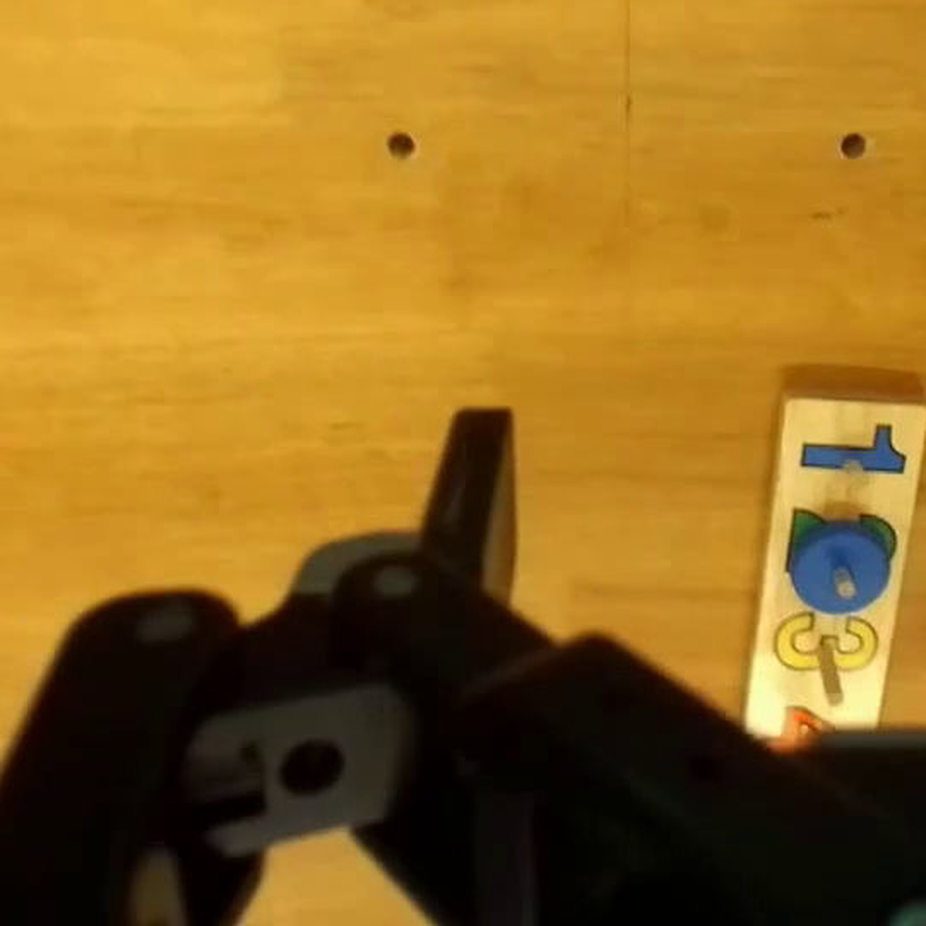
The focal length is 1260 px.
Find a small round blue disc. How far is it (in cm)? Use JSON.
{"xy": [841, 565], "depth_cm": 47.4}
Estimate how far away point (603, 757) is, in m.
0.084
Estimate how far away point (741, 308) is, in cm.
46.1
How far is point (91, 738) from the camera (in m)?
0.091
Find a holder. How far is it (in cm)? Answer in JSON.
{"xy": [796, 490], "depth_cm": 47.5}
